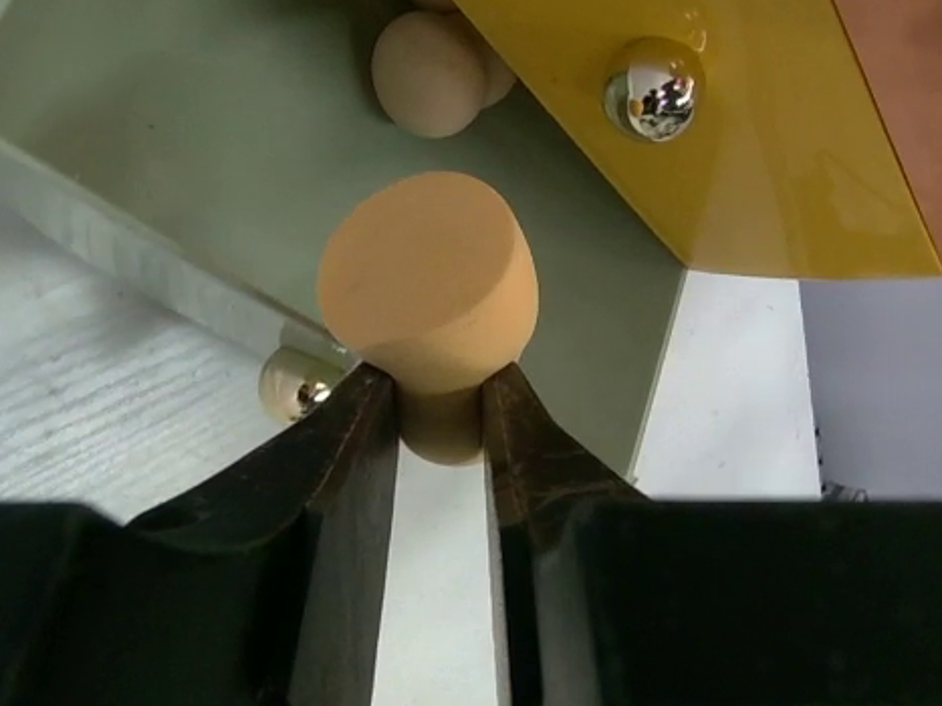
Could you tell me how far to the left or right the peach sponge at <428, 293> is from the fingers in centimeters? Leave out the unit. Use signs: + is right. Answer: -0.1
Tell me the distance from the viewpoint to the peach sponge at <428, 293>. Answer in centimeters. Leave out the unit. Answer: 12.9
